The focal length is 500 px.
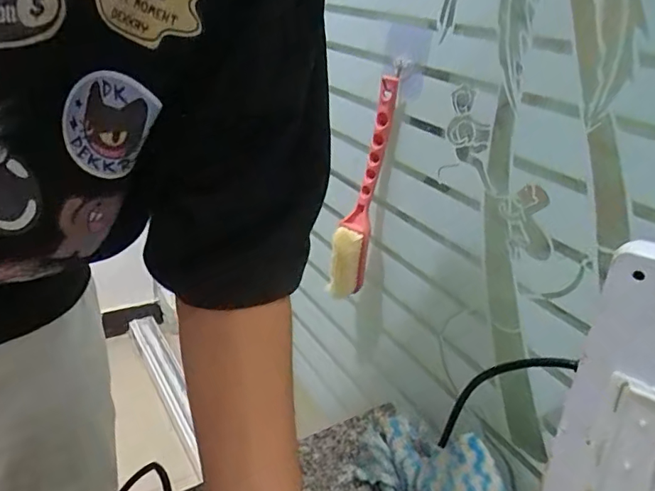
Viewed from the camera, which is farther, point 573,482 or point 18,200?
point 573,482

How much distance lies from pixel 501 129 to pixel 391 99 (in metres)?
0.114

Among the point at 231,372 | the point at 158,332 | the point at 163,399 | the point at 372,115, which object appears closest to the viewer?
the point at 231,372

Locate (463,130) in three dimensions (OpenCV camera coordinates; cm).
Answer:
(10.5, -8.9, 38.6)

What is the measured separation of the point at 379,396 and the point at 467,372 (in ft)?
0.469

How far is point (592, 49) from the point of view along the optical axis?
292 mm

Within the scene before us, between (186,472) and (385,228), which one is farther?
(186,472)

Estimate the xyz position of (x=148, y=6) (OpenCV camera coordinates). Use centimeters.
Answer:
(-8.2, -11.0, 23.0)

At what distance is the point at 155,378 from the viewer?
4.792 feet

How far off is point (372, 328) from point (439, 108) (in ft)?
0.794

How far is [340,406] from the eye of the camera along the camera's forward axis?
1.989 feet

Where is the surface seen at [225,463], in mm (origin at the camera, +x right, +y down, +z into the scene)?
(-50, 108, 247)

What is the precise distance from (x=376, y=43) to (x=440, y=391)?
322mm

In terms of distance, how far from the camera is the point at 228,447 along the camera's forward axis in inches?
9.78

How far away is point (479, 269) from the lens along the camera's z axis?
1.295 ft

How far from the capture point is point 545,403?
361 mm

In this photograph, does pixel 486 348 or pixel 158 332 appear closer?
pixel 486 348

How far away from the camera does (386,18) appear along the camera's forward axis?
0.433 metres

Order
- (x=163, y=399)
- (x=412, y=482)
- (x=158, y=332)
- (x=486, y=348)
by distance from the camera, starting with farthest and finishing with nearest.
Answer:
(x=158, y=332) → (x=163, y=399) → (x=486, y=348) → (x=412, y=482)

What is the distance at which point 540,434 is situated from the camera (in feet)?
1.212

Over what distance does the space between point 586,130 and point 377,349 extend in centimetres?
30.8

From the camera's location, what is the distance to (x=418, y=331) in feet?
1.553

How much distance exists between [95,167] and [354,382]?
16.00 inches
